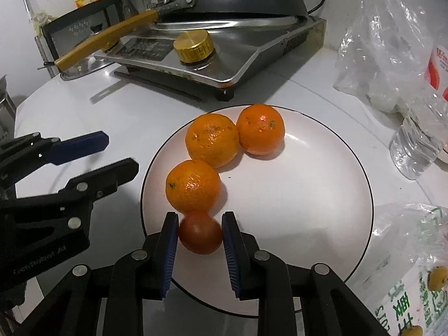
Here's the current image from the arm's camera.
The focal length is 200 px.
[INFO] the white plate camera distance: 6 inches.
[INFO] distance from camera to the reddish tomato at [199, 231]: 4 inches.
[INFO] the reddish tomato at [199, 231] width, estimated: 1 inch.
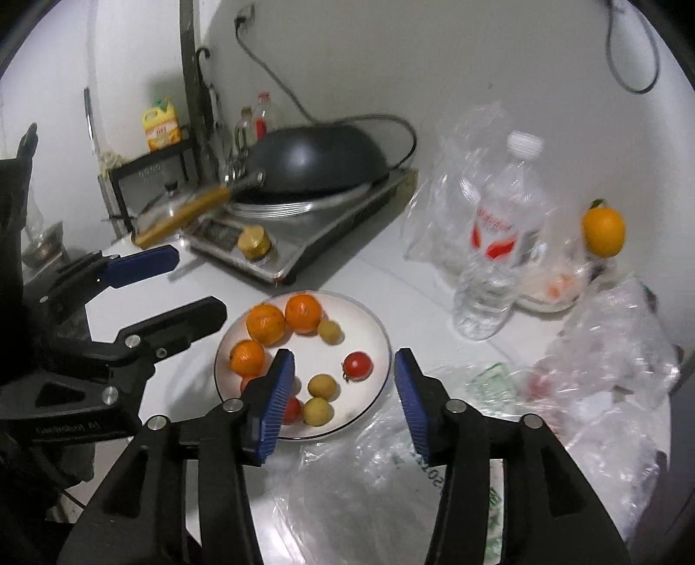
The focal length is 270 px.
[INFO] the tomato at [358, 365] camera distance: 9 inches.
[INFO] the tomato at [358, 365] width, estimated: 1 inch.
